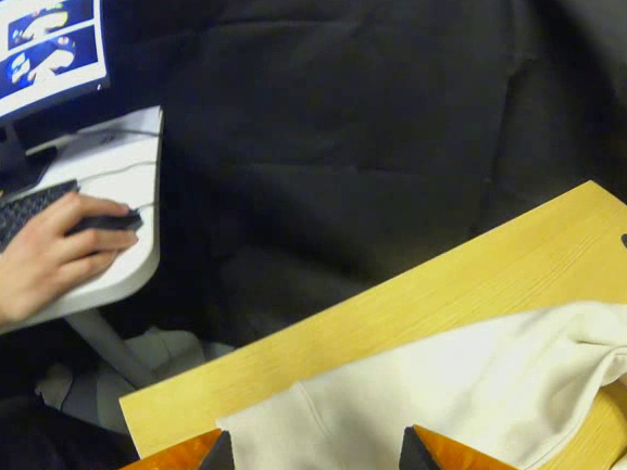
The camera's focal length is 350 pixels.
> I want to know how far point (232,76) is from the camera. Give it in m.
Depth: 0.618m.
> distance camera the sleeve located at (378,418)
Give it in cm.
The camera is 18.3cm from the sleeve located at (378,418).
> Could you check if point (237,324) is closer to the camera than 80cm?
Nope.
